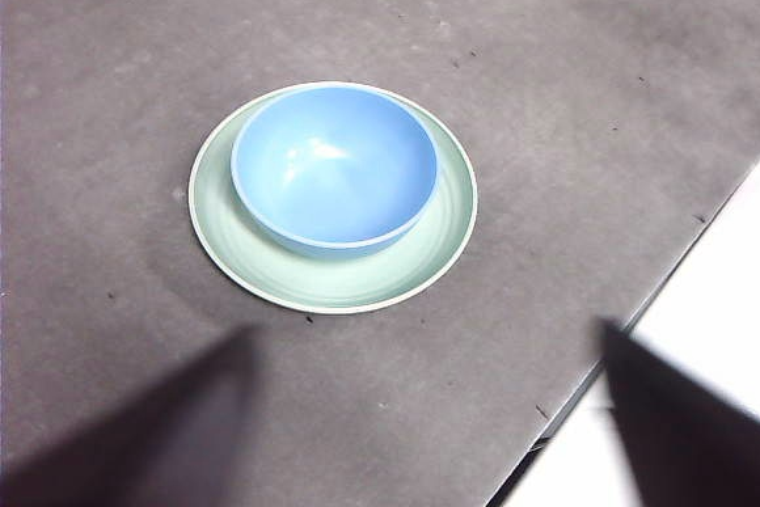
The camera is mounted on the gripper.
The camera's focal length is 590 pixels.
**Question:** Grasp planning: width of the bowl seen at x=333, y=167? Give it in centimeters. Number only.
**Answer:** 13.6

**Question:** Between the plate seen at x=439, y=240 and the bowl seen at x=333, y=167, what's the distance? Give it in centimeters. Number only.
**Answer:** 10.1

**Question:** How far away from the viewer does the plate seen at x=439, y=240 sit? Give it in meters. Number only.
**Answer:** 0.425

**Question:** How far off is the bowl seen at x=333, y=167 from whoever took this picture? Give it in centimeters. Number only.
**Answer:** 45.3

